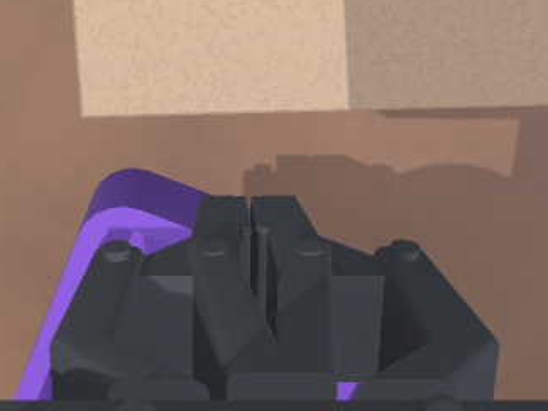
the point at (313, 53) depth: 6.5 inches
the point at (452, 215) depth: 8.8 inches
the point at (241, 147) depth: 8.3 inches
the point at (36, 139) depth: 8.1 inches
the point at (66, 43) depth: 7.7 inches
